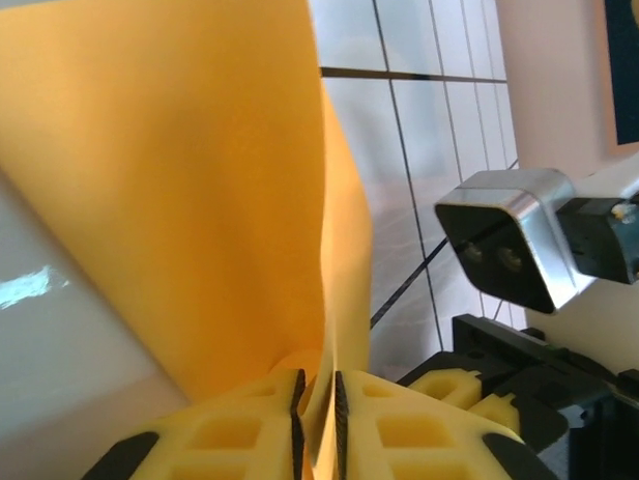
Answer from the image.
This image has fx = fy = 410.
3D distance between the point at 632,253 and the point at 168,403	0.123 metres.
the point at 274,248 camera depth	0.110 metres.
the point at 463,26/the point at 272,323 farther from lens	The point at 463,26.
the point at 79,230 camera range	0.076 metres.
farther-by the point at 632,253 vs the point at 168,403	0.021 metres.
